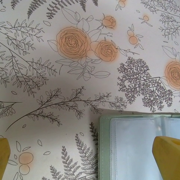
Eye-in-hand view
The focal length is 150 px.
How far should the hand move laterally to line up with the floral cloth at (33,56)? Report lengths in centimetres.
Left by 5.0cm
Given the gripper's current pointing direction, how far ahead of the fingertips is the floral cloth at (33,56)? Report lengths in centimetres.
8.3cm
